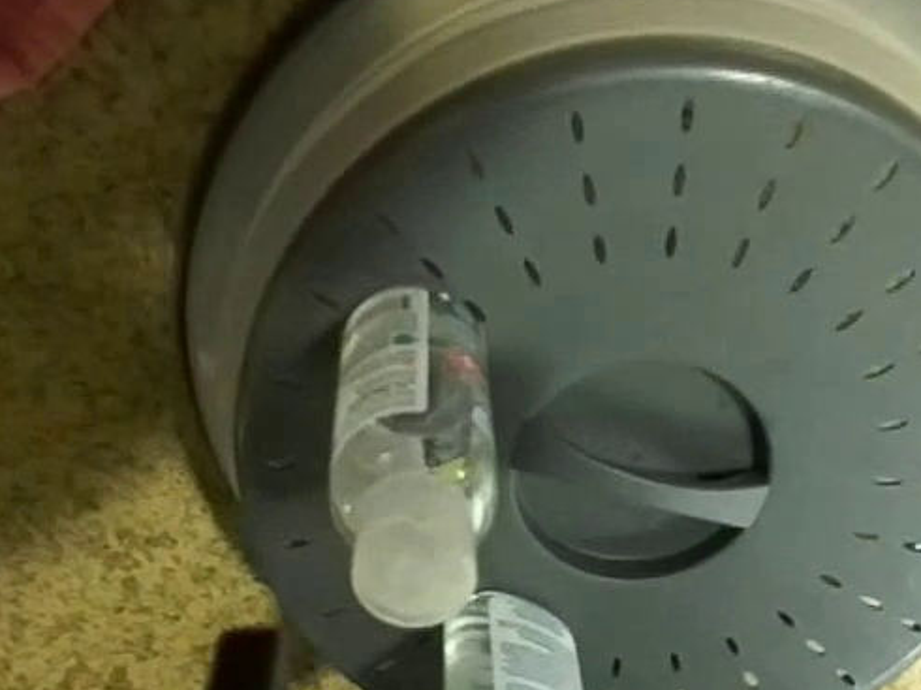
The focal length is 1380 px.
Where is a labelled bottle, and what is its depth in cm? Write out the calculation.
Pixel: (416, 427)
Edge pixels: (331, 458), (495, 458)
Size in the image = 495 - 331 = 164 px
Actual size ~ 3.3 cm
Distance = focal length * actual size / size in the image = 1380 * 3.3 / 164 = 27.8 cm
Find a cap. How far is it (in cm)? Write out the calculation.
Pixel: (416, 540)
Edge pixels: (414, 472), (414, 628)
Size in the image = 628 - 472 = 156 px
Actual size ~ 3.0 cm
Distance = focal length * actual size / size in the image = 1380 * 3.0 / 156 = 26.5 cm
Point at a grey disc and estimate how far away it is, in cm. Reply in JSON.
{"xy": [743, 262], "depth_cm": 32.3}
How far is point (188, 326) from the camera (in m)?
0.412
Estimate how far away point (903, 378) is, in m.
0.339
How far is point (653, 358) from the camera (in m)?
0.337
